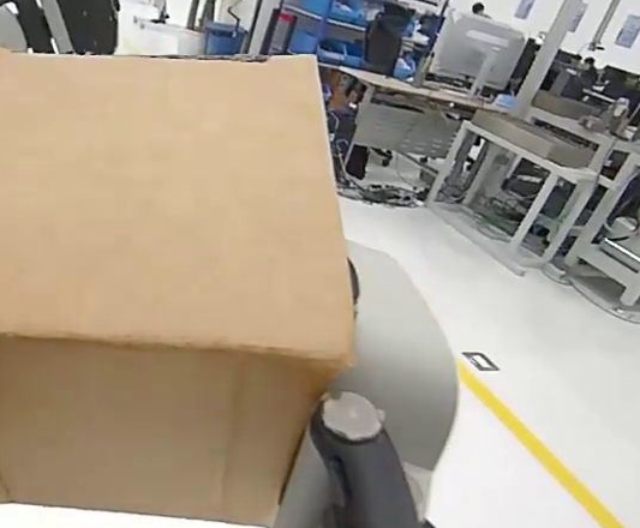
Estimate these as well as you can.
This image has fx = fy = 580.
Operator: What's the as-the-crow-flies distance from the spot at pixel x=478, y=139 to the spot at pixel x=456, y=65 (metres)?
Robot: 0.67
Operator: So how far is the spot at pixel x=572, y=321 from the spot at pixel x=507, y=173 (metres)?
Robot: 1.63
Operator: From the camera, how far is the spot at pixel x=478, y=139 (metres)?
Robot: 4.81
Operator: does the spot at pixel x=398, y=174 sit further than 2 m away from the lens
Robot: yes
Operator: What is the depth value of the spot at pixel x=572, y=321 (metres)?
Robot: 3.44
